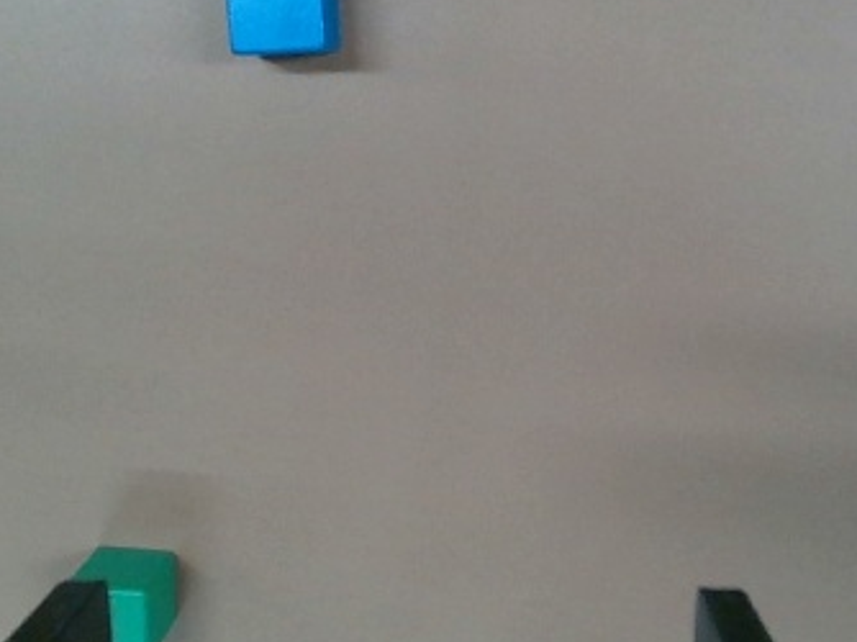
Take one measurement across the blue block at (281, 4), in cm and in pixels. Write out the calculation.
True size ≈ 5.7 cm
Edges: (228, 7), (338, 2)
Size in pixels = √((338 − 228)² + (7 − 2)²) = 110 px
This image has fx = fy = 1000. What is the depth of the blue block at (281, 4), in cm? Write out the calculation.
Depth = focal length × true size ÷ size in pixels = 1000 × 5.7 ÷ 110 = 51.8 cm
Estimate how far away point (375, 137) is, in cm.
56.6
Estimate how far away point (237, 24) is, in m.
0.51
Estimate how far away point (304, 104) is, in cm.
56.4
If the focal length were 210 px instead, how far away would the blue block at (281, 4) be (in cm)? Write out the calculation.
Depth = focal length × true size ÷ size in pixels = 210 × 5.7 ÷ 110 = 10.9 cm
